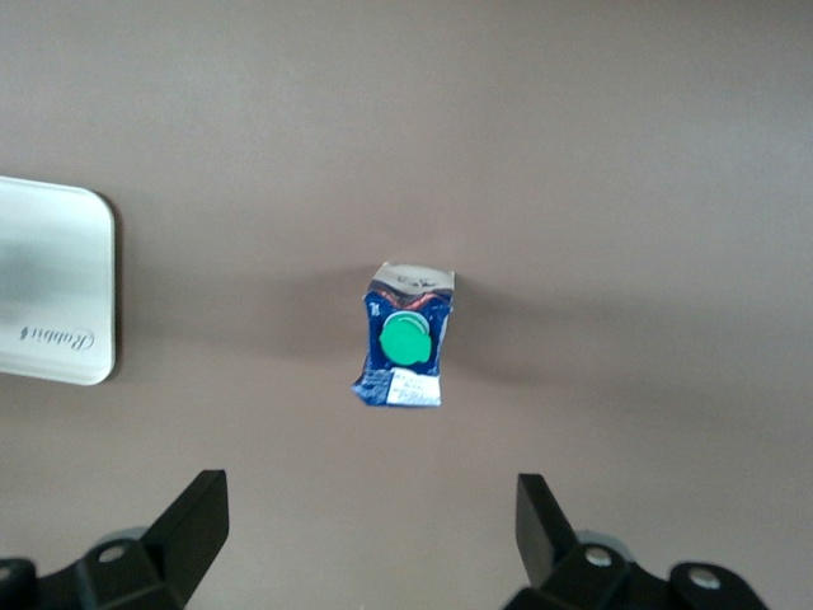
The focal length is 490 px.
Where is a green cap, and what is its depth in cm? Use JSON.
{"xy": [404, 339], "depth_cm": 34.3}
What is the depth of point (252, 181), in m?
0.507
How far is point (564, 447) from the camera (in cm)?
55.6
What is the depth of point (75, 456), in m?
0.601
